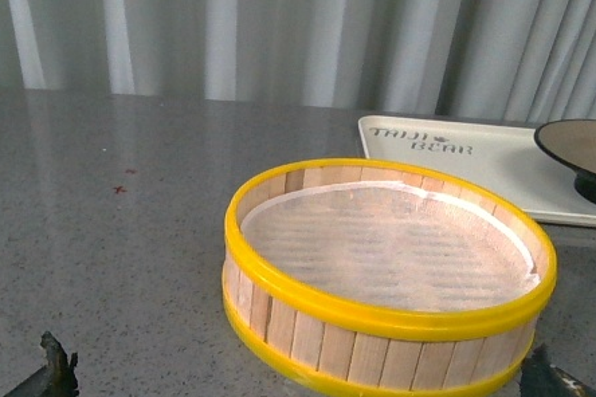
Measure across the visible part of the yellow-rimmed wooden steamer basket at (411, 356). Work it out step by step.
Real size ≈ 18.0 cm
Opposite edges: (227, 249), (537, 318)
Size in pixels = √((537 - 227)² + (318 - 249)²) = 318 px
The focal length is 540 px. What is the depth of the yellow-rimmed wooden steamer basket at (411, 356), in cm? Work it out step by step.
Depth = focal length × real size / size in pixels = 540 × 18.0 / 318 = 30.6 cm
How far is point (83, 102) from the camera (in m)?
0.77
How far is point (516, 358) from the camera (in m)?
0.32
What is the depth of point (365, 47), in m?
0.76
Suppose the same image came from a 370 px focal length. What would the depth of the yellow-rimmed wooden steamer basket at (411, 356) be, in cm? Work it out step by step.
Depth = focal length × real size / size in pixels = 370 × 18.0 / 318 = 20.9 cm
